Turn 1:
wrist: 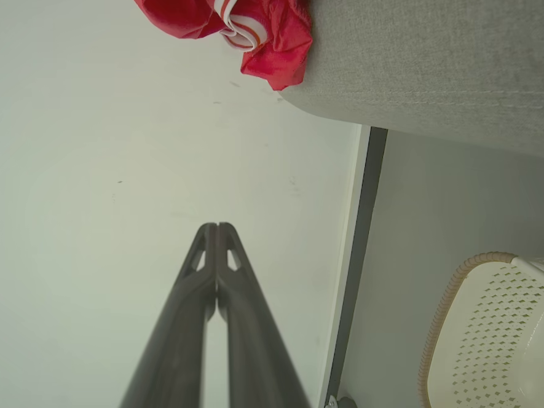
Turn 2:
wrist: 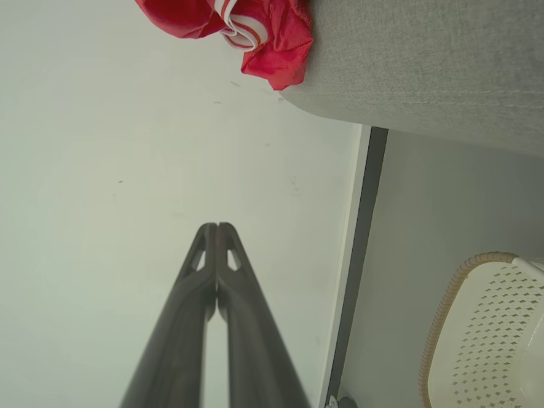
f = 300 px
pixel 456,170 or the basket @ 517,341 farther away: pixel 456,170
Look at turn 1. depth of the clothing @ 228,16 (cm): 23.4
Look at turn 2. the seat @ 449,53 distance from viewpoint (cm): 16.1
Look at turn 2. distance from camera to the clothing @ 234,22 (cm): 24.3
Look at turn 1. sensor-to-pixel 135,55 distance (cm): 52.2
